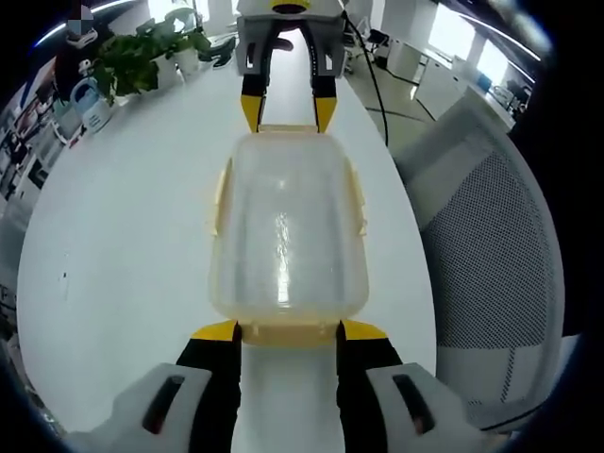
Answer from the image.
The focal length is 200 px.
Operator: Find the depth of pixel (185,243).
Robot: around 21.0 cm
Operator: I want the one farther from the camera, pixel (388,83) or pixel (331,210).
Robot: pixel (388,83)
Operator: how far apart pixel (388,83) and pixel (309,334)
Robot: around 330.5 cm
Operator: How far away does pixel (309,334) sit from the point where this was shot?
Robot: around 11.2 cm
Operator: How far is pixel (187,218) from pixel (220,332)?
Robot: around 17.8 cm
